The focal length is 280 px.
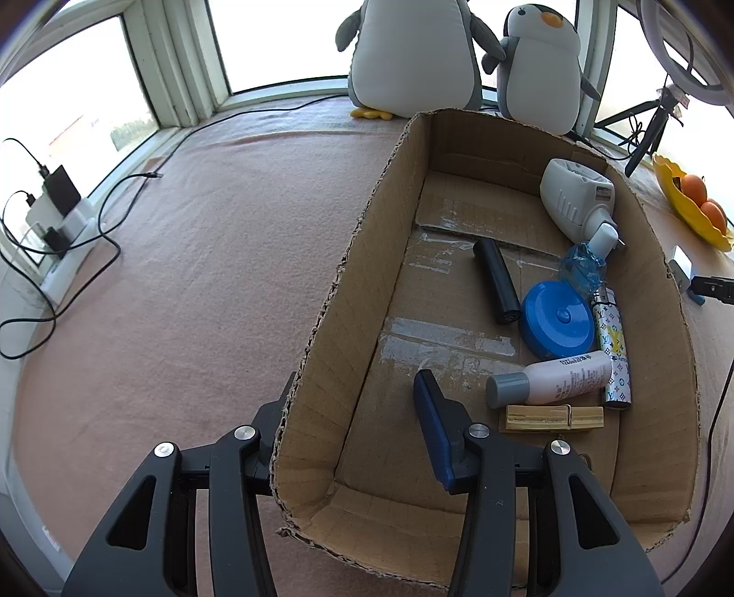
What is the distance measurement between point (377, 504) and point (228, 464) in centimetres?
7.1

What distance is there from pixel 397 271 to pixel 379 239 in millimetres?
44

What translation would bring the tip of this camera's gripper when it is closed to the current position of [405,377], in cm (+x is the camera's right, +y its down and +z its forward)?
(2.1, 0.0, 0.0)

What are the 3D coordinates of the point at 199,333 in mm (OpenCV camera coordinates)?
(-103, 18, 157)

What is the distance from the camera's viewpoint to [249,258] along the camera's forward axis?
186 millimetres

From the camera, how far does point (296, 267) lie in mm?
178

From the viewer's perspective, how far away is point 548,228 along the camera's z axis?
0.178m

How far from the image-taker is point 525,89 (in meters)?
0.238

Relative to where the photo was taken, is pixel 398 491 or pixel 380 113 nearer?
pixel 398 491

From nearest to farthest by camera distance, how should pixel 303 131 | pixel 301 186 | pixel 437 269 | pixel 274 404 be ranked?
1. pixel 274 404
2. pixel 437 269
3. pixel 301 186
4. pixel 303 131

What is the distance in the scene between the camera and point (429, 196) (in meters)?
0.197

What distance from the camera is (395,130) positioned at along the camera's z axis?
283 millimetres

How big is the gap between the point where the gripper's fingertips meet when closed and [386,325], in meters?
0.032

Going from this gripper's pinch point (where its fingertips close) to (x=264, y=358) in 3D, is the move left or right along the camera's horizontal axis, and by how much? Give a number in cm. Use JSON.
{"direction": "left", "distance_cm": 5.3}

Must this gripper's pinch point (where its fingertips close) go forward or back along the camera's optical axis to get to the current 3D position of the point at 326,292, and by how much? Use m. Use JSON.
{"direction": "forward", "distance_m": 0.035}

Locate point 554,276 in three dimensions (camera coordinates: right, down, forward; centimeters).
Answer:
(12.7, -1.9, 15.5)

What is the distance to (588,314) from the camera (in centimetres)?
12.6

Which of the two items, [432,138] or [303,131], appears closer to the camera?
[432,138]

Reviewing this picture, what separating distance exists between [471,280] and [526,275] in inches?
1.59

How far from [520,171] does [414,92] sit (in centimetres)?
17.8

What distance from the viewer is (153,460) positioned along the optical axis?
0.055m

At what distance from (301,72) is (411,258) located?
0.467 m

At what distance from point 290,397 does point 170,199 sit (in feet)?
0.989

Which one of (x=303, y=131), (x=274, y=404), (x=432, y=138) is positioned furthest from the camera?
(x=303, y=131)

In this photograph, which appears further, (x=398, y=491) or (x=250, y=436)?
(x=398, y=491)

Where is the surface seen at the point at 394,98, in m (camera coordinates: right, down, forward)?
(0.040, -0.255, 0.278)

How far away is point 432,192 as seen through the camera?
20.0 centimetres
